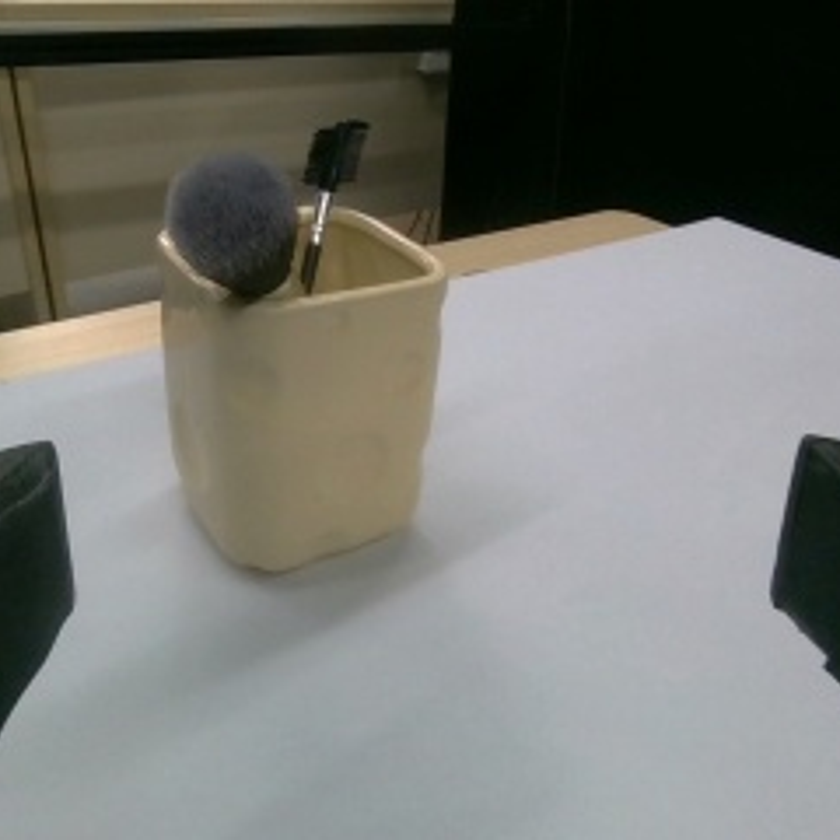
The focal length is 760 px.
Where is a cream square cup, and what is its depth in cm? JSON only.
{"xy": [302, 376], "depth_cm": 22.8}
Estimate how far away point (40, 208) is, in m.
1.413
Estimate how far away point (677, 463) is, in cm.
35.0
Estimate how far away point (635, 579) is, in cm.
28.6
